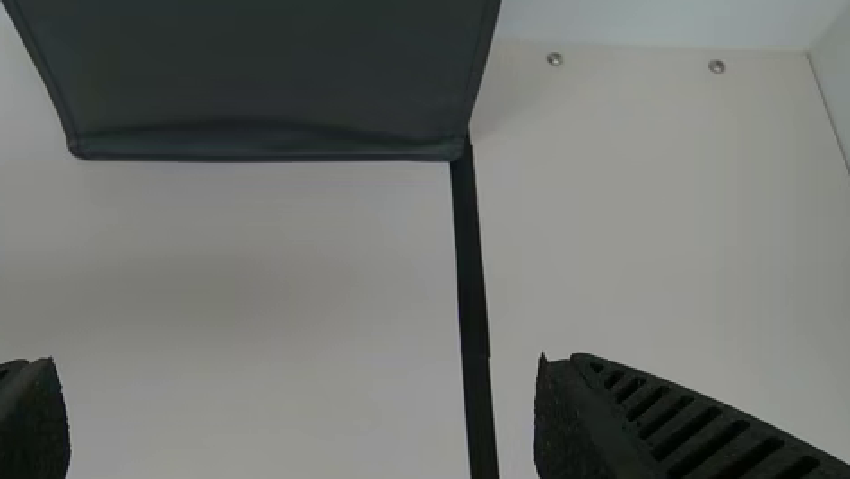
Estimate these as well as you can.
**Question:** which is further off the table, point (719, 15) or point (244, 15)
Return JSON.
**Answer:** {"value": "point (244, 15)"}

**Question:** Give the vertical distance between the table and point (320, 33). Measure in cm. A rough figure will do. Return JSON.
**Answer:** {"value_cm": 12}

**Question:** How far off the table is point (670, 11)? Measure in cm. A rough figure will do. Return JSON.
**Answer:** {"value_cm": 4}

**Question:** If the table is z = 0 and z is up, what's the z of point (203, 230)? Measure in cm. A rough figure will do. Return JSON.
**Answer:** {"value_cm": 0}

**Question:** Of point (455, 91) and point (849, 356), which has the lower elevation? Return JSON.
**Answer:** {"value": "point (849, 356)"}

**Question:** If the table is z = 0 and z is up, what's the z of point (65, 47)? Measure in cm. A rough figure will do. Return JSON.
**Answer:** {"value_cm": 10}

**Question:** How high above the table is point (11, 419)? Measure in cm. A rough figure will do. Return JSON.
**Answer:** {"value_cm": 33}

